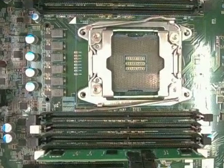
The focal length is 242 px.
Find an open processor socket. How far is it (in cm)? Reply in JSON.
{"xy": [135, 65], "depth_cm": 21.7}
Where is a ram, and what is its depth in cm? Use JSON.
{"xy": [120, 153], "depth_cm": 20.7}
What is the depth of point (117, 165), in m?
0.216
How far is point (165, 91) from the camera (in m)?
0.217
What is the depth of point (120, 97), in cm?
21.3
